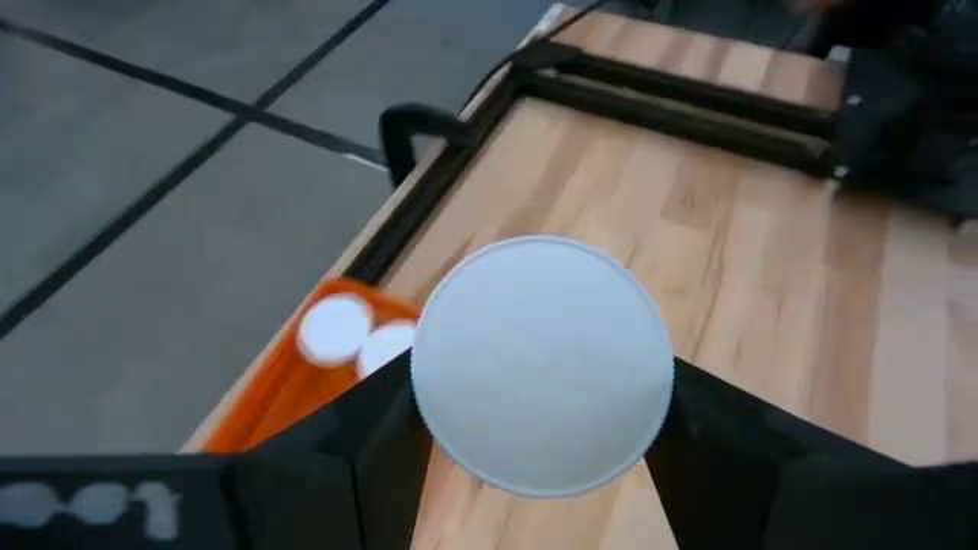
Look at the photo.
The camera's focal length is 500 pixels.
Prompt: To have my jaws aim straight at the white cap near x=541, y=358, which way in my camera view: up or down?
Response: Up.

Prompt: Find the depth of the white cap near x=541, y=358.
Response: About 8.2 centimetres.

